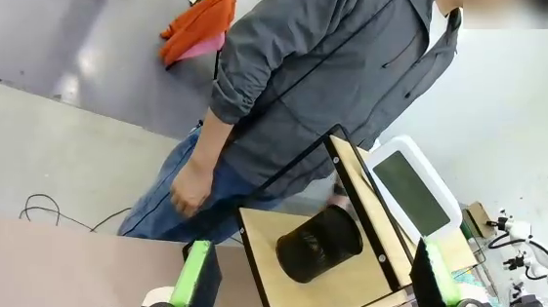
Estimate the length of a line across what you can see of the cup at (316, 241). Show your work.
Real span ≈ 7.6 cm
Opposite edges: (305, 222), (331, 268)
Span in pixels = √((331 − 305)² + (268 − 222)²) = 53 px
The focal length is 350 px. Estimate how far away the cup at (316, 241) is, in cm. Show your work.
Depth = focal length × real span ÷ span in pixels = 350 × 7.6 ÷ 53 = 50.2 cm
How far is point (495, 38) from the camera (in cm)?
211.3
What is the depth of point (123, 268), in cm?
46.7
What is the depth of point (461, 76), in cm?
238.9
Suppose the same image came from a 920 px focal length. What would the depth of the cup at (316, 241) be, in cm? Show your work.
Depth = focal length × real span ÷ span in pixels = 920 × 7.6 ÷ 53 = 131.9 cm
